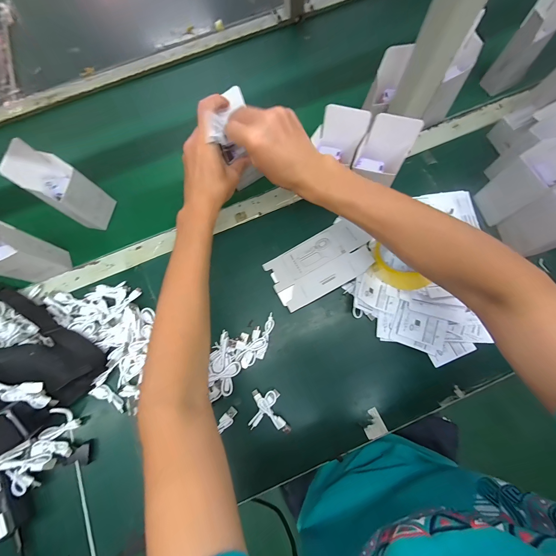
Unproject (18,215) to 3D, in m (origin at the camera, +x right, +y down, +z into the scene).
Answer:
(-0.684, -0.166, 0.681)

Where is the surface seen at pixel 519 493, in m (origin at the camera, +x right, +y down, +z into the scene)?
(0.245, 0.219, 0.263)

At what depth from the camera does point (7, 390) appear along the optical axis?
0.359 m

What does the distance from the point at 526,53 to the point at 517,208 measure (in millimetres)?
293

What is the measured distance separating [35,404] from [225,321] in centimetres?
29.4

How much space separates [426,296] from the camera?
15.49 inches

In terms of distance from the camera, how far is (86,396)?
0.396 meters

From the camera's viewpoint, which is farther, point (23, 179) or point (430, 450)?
point (430, 450)

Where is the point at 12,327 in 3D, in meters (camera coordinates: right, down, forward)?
(-0.429, 0.079, 0.418)

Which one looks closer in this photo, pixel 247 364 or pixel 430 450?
pixel 247 364

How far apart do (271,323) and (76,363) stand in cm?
28.4

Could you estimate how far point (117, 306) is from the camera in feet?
1.387

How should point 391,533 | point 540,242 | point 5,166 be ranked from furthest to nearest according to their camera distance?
point 540,242 > point 5,166 > point 391,533

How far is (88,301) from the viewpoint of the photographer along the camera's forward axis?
0.422 m

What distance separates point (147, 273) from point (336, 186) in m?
0.348

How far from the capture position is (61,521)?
35.9cm

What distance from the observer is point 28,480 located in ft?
1.172

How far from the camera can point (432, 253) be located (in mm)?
280

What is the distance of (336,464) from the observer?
0.466 metres

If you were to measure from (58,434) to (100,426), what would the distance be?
0.054 meters

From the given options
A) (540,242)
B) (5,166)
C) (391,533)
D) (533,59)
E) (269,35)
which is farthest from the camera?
(269,35)

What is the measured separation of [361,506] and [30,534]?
0.484m

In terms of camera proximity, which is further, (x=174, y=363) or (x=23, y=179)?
(x=23, y=179)
